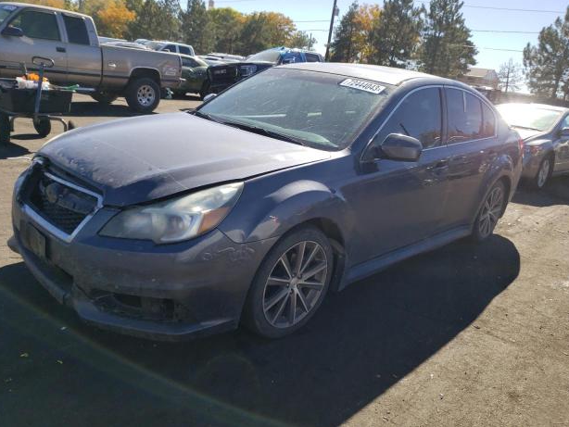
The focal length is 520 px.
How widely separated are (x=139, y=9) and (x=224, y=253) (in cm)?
7444

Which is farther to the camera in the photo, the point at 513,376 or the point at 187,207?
the point at 513,376

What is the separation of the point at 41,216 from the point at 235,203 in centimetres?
120

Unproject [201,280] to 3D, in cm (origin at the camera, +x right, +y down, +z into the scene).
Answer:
(-43, 35, 270)

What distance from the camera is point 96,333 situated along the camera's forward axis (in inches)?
123

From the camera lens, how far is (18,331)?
3.06 meters

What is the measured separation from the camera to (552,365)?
3504 millimetres

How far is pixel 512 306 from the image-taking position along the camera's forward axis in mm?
4349

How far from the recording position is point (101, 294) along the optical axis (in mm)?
2756

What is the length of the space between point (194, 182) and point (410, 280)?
8.26ft

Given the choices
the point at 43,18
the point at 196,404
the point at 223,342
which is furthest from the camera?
the point at 43,18

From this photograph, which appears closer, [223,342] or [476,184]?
[223,342]

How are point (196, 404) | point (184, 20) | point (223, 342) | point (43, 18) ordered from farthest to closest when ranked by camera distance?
point (184, 20) > point (43, 18) > point (223, 342) > point (196, 404)

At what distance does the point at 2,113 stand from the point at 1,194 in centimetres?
278

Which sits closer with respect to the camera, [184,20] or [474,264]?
[474,264]

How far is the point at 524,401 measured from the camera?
10.0 ft

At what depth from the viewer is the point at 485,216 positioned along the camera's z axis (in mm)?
5492

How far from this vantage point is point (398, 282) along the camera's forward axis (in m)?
4.52

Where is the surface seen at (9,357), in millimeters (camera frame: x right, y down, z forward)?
(-1493, 786, 2816)

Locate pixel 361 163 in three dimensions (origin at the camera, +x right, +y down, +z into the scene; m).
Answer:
(0.53, -0.35, 3.58)

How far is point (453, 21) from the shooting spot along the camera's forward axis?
224 feet

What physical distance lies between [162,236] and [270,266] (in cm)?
67

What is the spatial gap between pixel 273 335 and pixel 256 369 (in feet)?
1.01
